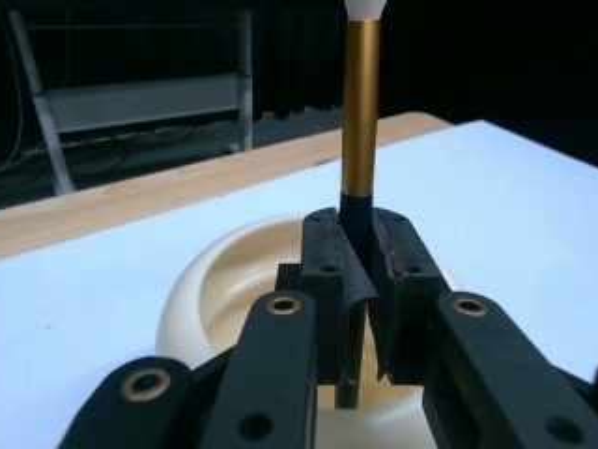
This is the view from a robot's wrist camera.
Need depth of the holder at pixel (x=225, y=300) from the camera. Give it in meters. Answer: 0.151m
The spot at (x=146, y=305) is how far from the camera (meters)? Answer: 0.240m
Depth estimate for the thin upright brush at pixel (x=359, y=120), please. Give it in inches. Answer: 3.7in
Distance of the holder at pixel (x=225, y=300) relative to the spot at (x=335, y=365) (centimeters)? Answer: 7.9cm
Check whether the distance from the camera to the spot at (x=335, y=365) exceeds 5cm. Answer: yes
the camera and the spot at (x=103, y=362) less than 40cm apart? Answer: yes
